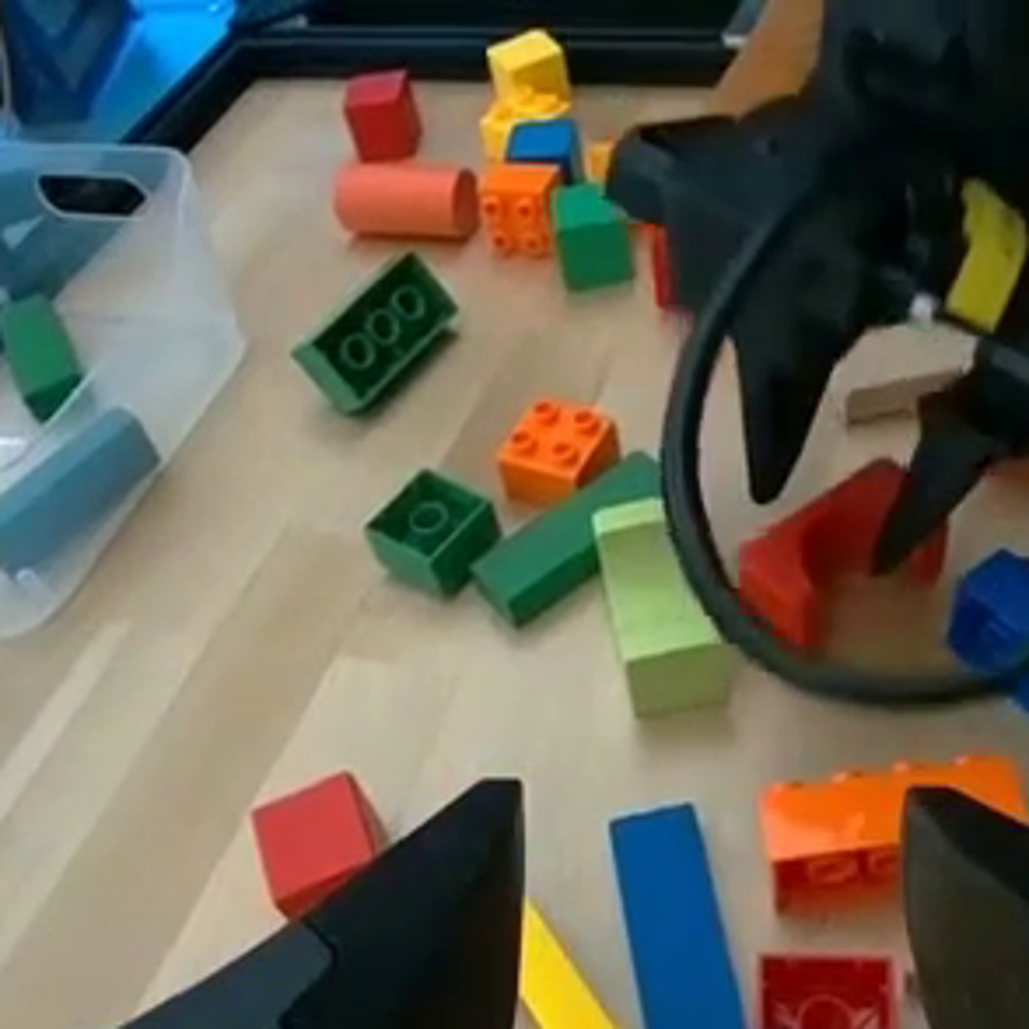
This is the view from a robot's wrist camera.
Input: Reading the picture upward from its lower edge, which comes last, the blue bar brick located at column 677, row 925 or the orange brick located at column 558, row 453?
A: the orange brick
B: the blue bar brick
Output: A
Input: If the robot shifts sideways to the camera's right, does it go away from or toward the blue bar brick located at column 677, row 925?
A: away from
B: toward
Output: B
